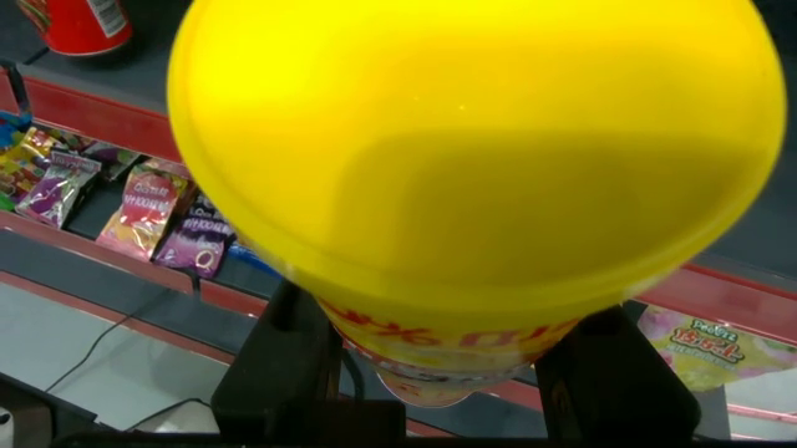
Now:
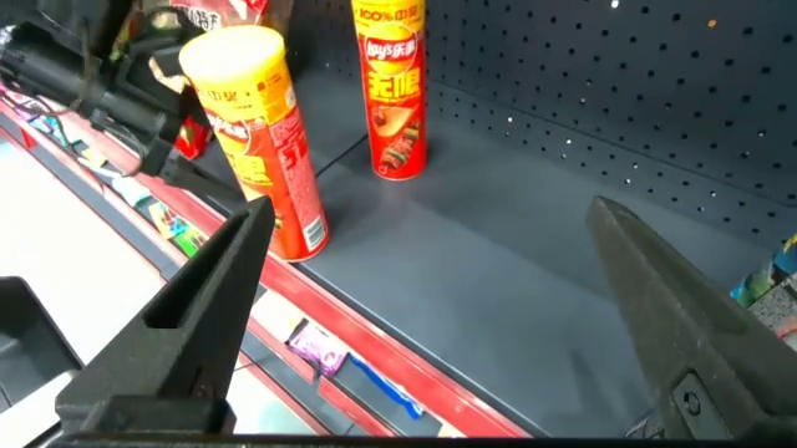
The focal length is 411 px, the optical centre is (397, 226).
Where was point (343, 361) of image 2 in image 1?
[221, 258]
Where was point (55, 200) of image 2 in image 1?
out of view
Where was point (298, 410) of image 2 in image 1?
[198, 347]
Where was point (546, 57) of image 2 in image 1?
out of view
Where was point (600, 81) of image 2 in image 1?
out of view
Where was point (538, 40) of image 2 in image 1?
out of view
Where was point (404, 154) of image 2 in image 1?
out of view
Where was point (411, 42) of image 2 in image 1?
out of view
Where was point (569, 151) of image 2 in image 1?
out of view
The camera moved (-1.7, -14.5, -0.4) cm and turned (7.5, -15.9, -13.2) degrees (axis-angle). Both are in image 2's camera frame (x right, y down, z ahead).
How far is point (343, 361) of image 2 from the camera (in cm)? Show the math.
Same point in image 1: (221, 258)
Lens distortion: small
Without the rotation = (221, 258) rotated by (-7.5, 15.9, 13.2) degrees = (334, 282)
Shift in y = 282 - 361 = -79 px
Pixels from centre = 282 - 226 = 56 px
Depth = (focal length × move down - pixels from centre × move ahead) / shift = (411 × (-14.5) - 56 × (-0.4)) / (-79) = (-5959.5 - (-22.4)) / (-79) = -5937.1 / (-79) = 75.2 cm
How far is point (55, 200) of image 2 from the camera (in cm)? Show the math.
Same point in image 1: out of view, so can't triangulate
Depth by eye ≈ 170.4 cm
